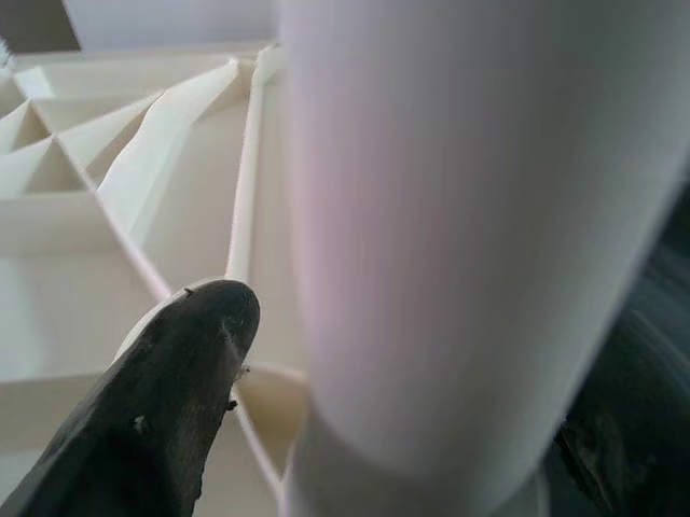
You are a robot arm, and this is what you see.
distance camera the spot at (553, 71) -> Measured from the camera, the spot at (553, 71) is 3.9 cm away.
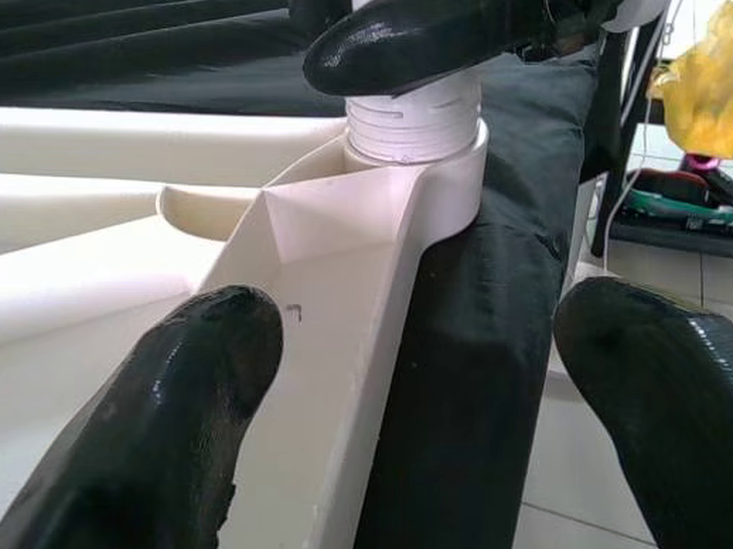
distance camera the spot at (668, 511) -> Measured from the camera, the spot at (668, 511) is 7.1 cm away.
